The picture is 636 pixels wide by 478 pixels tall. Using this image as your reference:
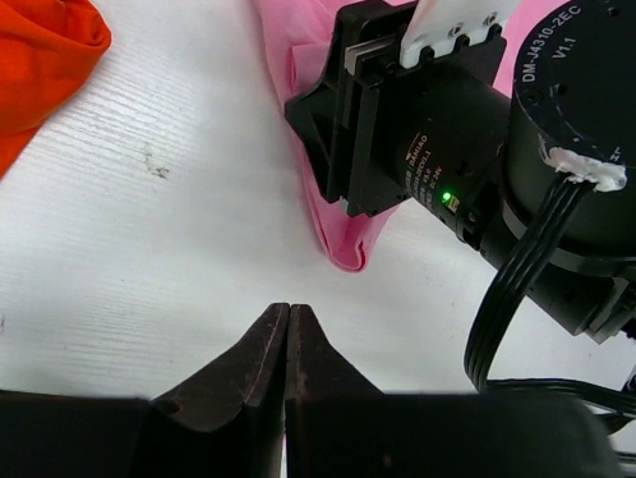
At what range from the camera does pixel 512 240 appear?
0.561ft

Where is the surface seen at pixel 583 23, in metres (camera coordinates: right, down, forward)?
(0.060, -0.049, 0.115)

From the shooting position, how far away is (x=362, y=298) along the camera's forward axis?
14.12 inches

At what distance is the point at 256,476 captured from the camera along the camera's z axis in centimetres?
6.1

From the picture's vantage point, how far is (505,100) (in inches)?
7.55

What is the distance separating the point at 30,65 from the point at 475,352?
22.3 centimetres

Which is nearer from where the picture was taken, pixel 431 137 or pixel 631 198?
pixel 631 198

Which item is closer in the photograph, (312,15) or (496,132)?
(496,132)

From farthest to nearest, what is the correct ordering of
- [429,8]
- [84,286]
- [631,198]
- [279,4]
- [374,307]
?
[374,307], [279,4], [84,286], [429,8], [631,198]

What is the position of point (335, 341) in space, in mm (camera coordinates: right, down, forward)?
(12, 73, 353)

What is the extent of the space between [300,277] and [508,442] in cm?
30.4

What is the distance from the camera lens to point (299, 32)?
29.9cm

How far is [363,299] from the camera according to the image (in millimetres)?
359

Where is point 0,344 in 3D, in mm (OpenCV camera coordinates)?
(-170, 56, 260)

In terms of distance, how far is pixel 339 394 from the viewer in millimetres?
80

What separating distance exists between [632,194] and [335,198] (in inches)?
6.49

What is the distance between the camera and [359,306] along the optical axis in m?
0.359

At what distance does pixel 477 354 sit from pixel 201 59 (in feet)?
0.766

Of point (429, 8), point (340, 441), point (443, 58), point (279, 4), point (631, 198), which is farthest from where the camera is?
point (279, 4)

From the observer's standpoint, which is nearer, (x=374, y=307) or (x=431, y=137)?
(x=431, y=137)

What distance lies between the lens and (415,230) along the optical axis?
37.5 cm

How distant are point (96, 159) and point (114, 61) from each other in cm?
5.4

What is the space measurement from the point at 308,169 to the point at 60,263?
15.6 centimetres
